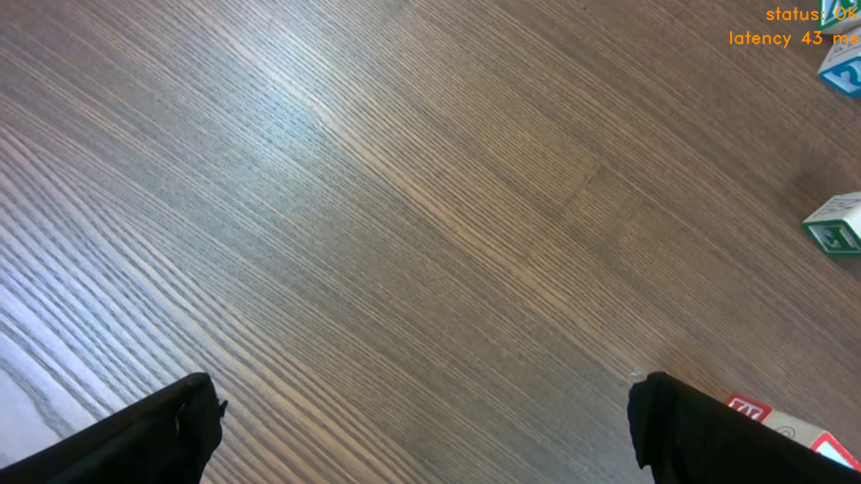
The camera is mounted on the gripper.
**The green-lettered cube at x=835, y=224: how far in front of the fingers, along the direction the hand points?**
18.0 cm

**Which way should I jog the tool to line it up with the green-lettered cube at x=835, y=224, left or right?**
Right

